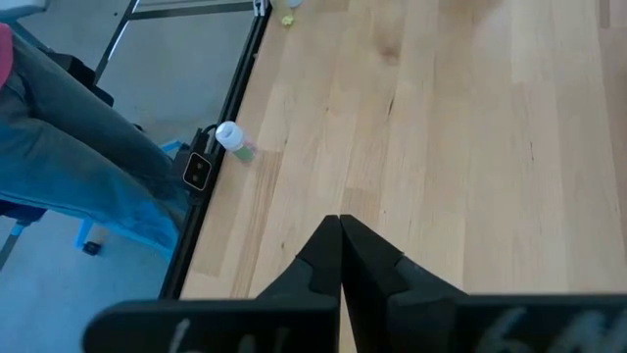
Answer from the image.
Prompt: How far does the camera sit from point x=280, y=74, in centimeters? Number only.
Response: 51.1

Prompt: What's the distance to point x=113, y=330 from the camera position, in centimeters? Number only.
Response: 3.4

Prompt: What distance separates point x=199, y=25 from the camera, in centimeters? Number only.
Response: 195.4

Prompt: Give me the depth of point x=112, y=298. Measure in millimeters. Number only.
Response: 1367

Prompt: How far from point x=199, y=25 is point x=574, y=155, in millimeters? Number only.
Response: 2088

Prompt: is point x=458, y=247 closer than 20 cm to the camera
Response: No

